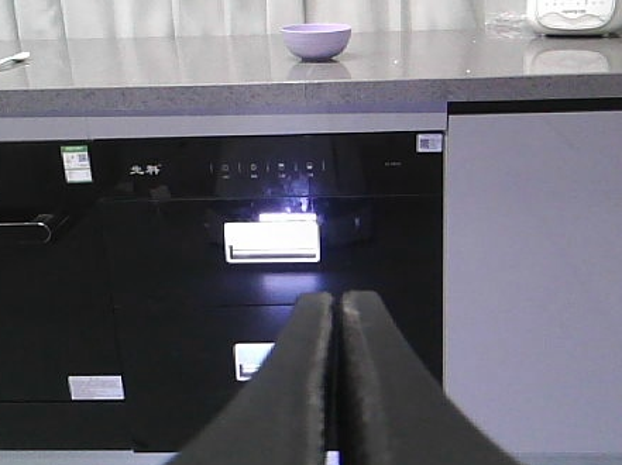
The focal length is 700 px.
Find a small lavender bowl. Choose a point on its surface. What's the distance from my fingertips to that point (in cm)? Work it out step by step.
Where the fingertips would meet: at (338, 347), depth ≈ 12.0 cm
Small lavender bowl: at (316, 42), depth ≈ 123.9 cm
Forward = object depth − fingertip depth = 123.9 − 12.0 = 111.9 cm
Right of the fingertips ≈ -3.8 cm
Down from the fingertips ≈ -26.2 cm
Total distance = √(forward² + right² + down²) = √(111.9² + (-3.8)² + (-26.2)²) = 115.0 cm
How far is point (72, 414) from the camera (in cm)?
131.1
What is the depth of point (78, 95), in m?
1.123
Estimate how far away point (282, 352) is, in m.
0.095
